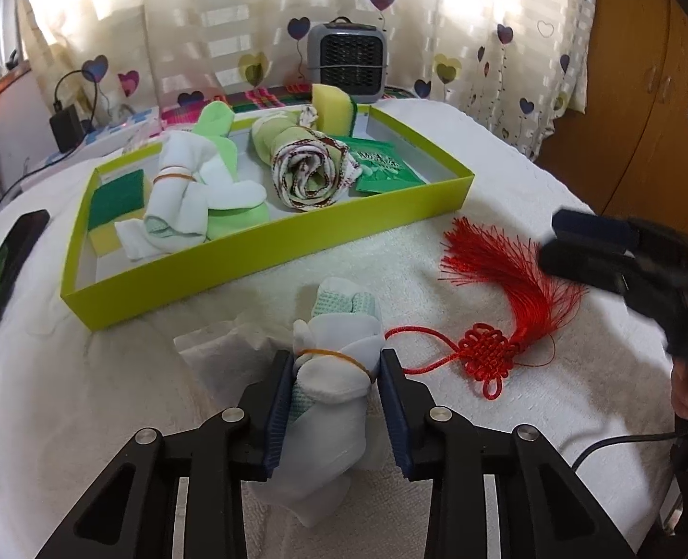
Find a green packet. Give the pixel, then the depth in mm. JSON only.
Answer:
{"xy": [379, 167], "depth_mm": 213}

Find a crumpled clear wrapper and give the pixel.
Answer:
[224, 345]

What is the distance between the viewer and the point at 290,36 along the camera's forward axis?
36.8 centimetres

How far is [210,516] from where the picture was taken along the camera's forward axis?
4.0cm

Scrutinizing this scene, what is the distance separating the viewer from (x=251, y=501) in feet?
0.30

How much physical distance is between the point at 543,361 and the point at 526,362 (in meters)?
0.01

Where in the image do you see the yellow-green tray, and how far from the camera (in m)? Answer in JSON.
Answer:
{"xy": [286, 248], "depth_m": 0.158}

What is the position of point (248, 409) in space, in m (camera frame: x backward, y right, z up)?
(-0.079, -0.028, -0.039)

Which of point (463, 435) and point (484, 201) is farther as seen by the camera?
point (484, 201)

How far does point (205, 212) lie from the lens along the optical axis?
156 mm

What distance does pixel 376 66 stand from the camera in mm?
351

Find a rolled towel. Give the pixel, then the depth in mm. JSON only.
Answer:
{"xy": [307, 171], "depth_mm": 175}

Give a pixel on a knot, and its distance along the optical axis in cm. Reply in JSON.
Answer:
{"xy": [513, 267], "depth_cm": 18.5}

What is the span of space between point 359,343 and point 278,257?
75 millimetres

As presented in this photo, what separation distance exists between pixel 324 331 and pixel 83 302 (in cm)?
12.4

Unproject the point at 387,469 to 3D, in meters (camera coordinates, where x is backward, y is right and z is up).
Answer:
(-0.105, 0.019, -0.080)

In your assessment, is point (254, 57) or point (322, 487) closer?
point (322, 487)

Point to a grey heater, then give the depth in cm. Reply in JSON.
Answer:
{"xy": [346, 69], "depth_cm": 34.8}

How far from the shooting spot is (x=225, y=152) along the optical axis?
209 millimetres

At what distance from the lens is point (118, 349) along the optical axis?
0.12 metres

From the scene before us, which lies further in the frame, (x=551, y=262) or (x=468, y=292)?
(x=468, y=292)

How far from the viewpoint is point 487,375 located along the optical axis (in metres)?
0.13
